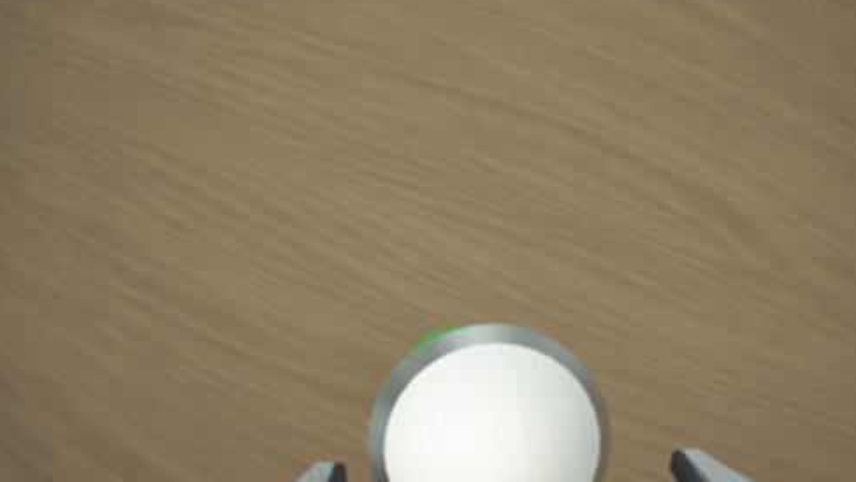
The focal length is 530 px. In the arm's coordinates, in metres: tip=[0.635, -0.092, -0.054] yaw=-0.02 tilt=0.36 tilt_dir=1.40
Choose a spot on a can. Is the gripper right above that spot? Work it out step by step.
Can: pixel (489, 440)
Going straight down, the gripper lands at: (505, 461)
Gap right in the picture ≈ -0.003 m
Gap up in the picture ≈ 0.005 m
Picture right, in the arm's axes = (cos(yaw), sin(yaw)) = (cos(-0.02), sin(-0.02)) = (1.000, -0.020)
Picture up, in the arm's axes = (-sin(yaw), cos(yaw)) = (0.020, 1.000)
Move = gap right * picture right + gap up * picture up = -0.003 * (1.000, -0.020) + 0.005 * (0.020, 1.000) = (-0.003, 0.005) m
Target = tip + move = (0.635, -0.092) + (-0.003, 0.005) = (0.632, -0.087) m
Length of the move = sqrt((-0.003)^2 + 0.005^2) = 0.006 m
Lined up (within 0.02 m)? 0.006 < 0.02, so yes
